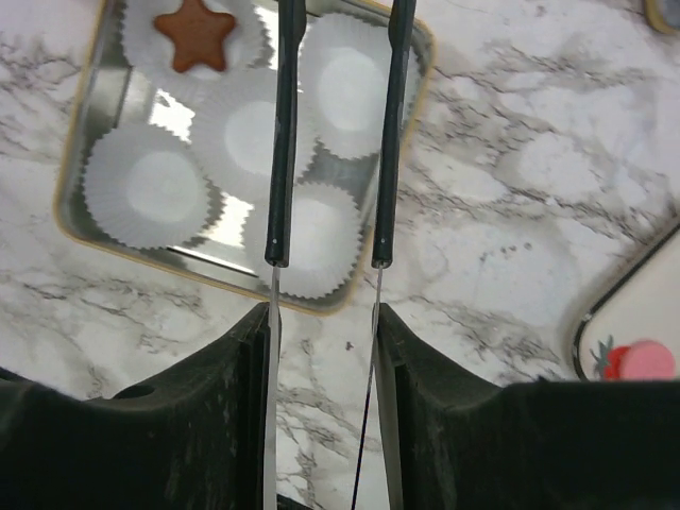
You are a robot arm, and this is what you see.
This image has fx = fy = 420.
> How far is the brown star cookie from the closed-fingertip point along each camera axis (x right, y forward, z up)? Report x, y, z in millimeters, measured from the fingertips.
-87, 112, 163
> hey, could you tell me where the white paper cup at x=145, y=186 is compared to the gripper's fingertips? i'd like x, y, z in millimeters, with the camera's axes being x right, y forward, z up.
-130, 135, 69
